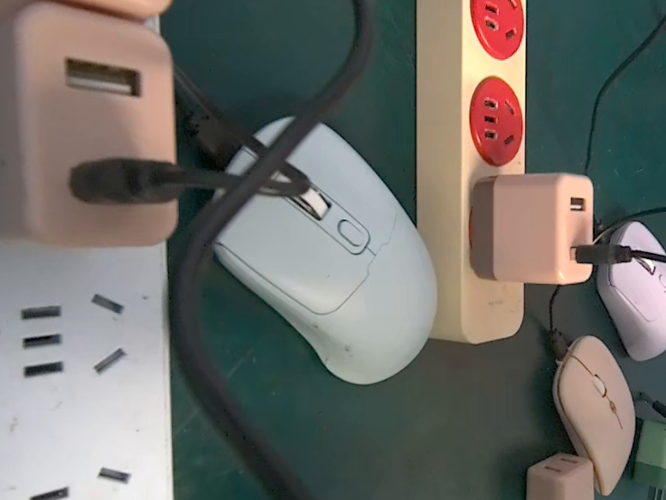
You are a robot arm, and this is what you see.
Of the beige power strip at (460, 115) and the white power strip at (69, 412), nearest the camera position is the white power strip.
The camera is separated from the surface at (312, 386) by 229 mm.
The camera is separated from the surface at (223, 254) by 192 mm.
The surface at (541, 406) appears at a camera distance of 320 mm.
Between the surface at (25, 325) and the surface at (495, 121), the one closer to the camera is the surface at (25, 325).
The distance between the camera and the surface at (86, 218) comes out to 115 mm.
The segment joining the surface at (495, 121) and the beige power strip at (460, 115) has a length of 20 mm.
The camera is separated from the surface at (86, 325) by 160 mm.
